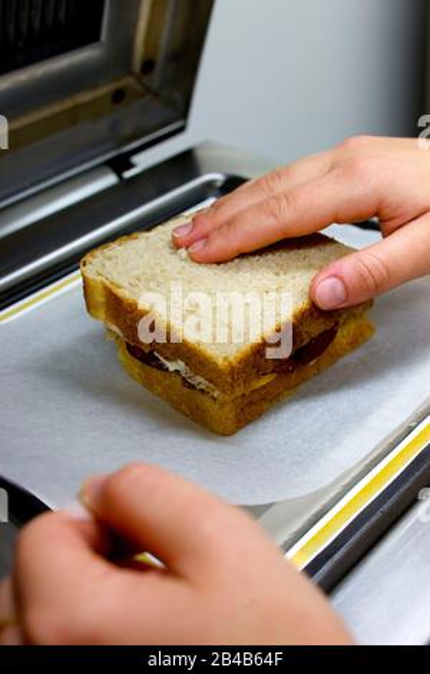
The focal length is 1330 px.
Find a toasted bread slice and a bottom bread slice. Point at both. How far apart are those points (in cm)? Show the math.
Toasted bread slice: pixel (240, 274), depth ~ 60.2 cm
Bottom bread slice: pixel (247, 402), depth ~ 56.7 cm
Difference in the image plane ~ 5.6 cm
Depth difference = 60.2 - 56.7 = 3.5 cm
Distance = sqrt(difference in the image plane**2 + depth difference**2) = sqrt(5.6**2 + 3.5**2) = 6.6 cm
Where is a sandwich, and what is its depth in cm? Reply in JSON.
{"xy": [212, 329], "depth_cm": 56.7}
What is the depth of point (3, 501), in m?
0.516
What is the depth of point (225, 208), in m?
0.627
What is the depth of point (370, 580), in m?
0.499
